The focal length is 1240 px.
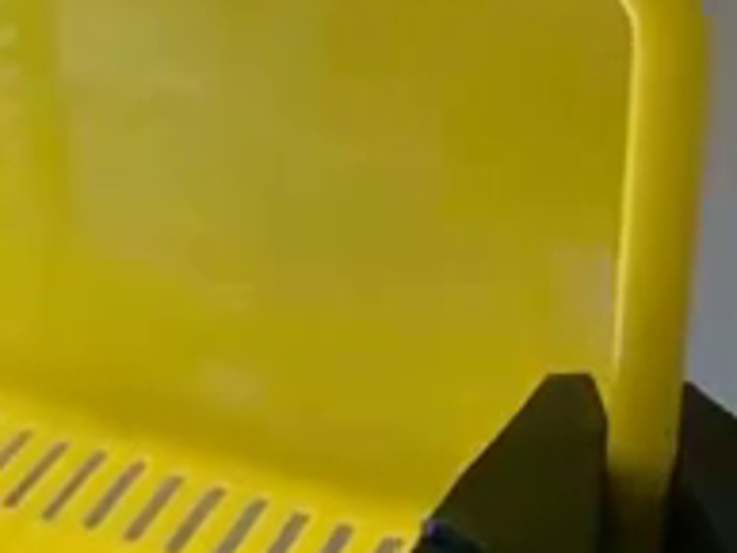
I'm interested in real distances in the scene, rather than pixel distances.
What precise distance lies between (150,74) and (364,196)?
34mm

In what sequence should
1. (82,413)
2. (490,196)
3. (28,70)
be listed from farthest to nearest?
1. (82,413)
2. (28,70)
3. (490,196)

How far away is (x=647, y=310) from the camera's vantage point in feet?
0.281

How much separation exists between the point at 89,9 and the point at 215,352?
5.2cm

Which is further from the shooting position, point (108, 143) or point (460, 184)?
point (108, 143)

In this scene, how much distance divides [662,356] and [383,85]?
0.265 ft

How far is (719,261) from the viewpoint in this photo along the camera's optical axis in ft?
1.157

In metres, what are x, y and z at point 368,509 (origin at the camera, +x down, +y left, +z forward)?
(0.034, 0.000, 0.183)

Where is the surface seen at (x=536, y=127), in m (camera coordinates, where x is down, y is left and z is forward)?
(-0.018, -0.021, 0.151)

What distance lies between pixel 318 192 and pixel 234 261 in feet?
0.061

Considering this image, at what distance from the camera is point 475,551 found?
0.238ft

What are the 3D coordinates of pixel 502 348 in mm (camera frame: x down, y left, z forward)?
(10, -18, 166)

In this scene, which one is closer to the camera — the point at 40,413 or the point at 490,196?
the point at 490,196

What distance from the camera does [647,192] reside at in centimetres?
8.4

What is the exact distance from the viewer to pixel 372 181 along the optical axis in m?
0.166

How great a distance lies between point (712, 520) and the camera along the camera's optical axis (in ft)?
0.250

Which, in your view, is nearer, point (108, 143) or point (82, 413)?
point (108, 143)

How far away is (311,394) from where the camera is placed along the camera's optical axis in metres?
0.183

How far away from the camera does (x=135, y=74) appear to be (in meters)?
0.175

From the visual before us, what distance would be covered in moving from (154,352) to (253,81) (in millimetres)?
48

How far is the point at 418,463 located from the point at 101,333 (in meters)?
0.054

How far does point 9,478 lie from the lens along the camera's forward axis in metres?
0.193

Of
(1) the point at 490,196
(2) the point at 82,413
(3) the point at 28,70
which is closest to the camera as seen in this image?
(1) the point at 490,196
